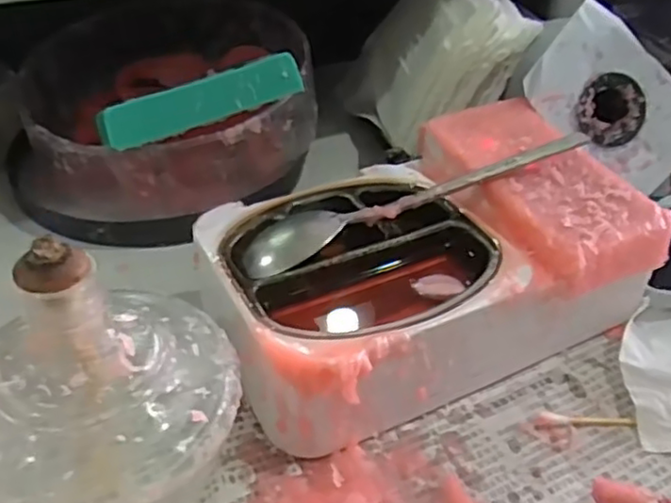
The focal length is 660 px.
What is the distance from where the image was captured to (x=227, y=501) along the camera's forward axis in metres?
0.237

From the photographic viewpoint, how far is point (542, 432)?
10.53 inches

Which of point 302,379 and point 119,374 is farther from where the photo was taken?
point 302,379

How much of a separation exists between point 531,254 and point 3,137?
12.94 inches

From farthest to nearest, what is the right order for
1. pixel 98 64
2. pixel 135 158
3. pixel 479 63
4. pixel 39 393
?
pixel 98 64 → pixel 479 63 → pixel 135 158 → pixel 39 393

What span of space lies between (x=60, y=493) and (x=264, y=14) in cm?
37.7

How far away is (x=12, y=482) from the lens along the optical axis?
0.596ft

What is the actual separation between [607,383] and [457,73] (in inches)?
7.99

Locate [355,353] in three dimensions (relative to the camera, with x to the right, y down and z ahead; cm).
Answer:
(0.7, 3.5, 22.6)

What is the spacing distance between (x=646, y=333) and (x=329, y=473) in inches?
6.63

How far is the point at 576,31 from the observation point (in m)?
0.352

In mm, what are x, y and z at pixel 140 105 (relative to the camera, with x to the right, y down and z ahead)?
(-99, -75, 332)

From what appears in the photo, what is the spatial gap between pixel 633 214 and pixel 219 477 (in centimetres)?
20.4

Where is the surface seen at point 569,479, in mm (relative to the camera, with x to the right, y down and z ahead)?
(89, 87, 252)

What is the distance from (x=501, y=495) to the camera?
0.245 metres

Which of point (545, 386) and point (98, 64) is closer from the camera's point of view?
point (545, 386)

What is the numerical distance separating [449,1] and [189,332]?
295mm

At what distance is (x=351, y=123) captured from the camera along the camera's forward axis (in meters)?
0.483

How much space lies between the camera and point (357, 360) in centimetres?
22.5

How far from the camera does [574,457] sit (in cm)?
26.0

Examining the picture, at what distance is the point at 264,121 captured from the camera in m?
0.366

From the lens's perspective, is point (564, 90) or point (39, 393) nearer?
point (39, 393)

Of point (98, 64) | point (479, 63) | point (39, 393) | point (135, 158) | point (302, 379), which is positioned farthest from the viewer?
point (98, 64)
